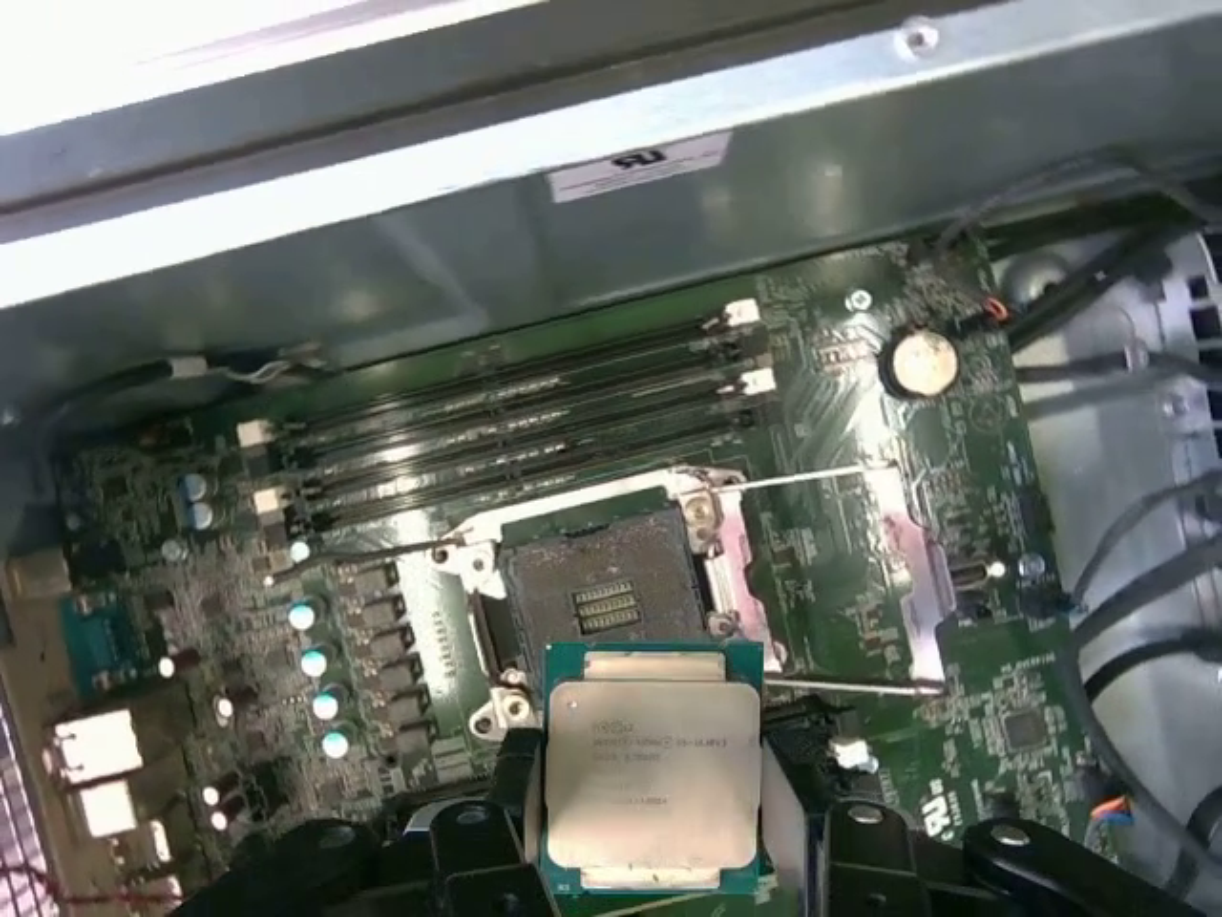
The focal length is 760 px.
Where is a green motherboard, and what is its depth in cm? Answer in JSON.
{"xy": [231, 514], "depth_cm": 23.9}
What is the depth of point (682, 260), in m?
0.208
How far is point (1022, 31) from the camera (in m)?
0.088
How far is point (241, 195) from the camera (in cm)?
8.7
